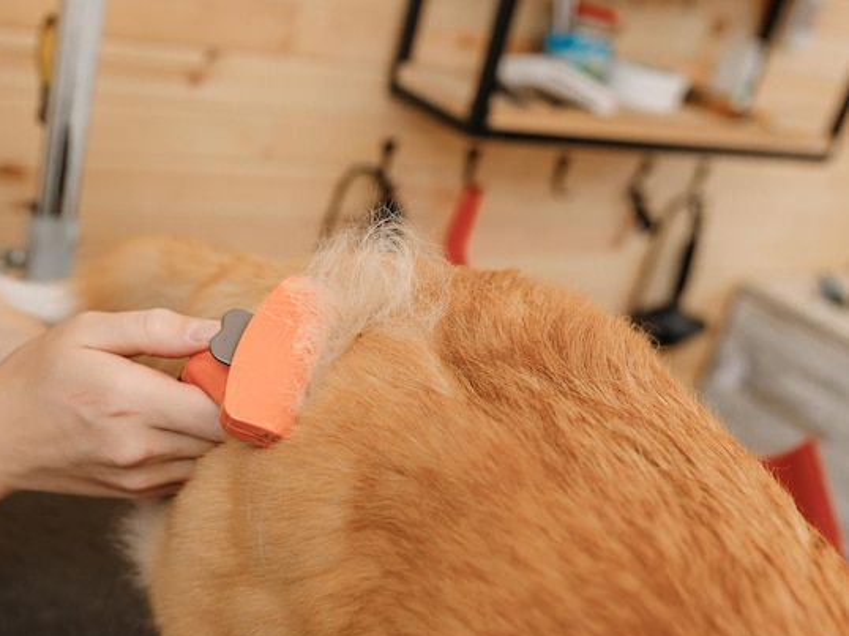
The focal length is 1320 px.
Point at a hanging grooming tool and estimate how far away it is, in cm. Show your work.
Pixel: (657, 226)
Edges: (661, 346), (703, 158)
Apparent size = √((703 - 661)² + (346 - 158)²) = 193 px
Actual size ≈ 25.2 cm
Distance = focal length · actual size / apparent size = 1320 · 25.2 / 193 = 172.4 cm
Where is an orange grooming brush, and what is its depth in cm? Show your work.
Pixel: (259, 365)
Edges: (232, 434), (292, 278)
Apparent size = √((292 - 232)² + (434 - 278)²) = 167 px
Actual size ≈ 10.2 cm
Distance = focal length · actual size / apparent size = 1320 · 10.2 / 167 = 80.6 cm
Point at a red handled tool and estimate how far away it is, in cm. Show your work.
Pixel: (464, 215)
Edges: (455, 264), (477, 149)
Apparent size = √((477 - 455)² + (264 - 149)²) = 117 px
Actual size ≈ 12.7 cm
Distance = focal length · actual size / apparent size = 1320 · 12.7 / 117 = 143.3 cm
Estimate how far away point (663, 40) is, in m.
1.525
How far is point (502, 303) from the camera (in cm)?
83.1
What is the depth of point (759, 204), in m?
1.797
